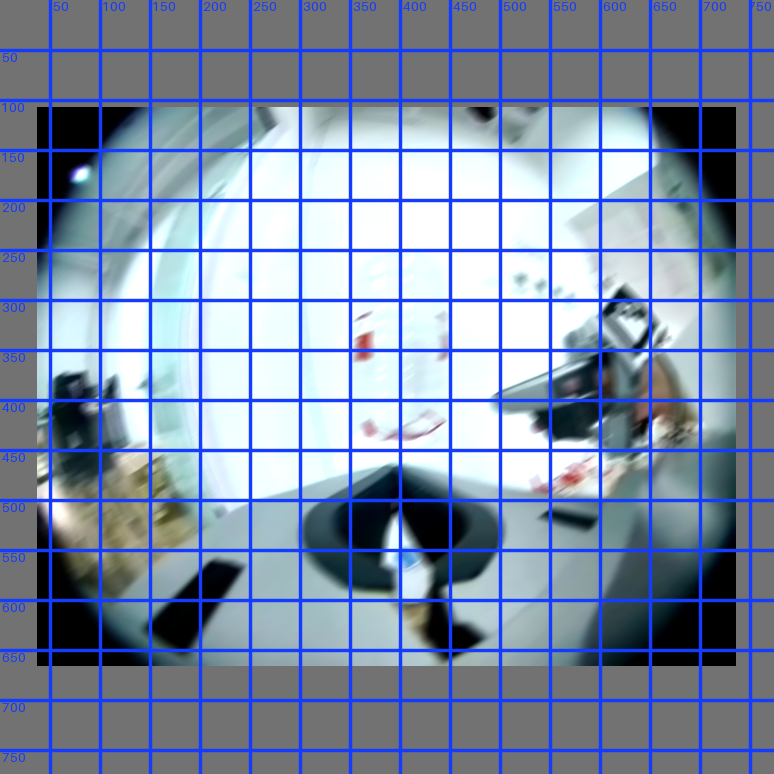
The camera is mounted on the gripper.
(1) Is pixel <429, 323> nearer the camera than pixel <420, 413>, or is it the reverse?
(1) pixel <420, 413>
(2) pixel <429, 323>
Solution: 2
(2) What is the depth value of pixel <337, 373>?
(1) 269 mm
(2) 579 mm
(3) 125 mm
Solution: 2
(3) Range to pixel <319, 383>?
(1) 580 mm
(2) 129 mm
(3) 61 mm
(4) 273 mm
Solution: 1
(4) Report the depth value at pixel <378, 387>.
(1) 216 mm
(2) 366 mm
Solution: 2
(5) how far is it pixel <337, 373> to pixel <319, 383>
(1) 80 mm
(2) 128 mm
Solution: 1
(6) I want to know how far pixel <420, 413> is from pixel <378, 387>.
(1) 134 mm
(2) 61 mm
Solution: 1
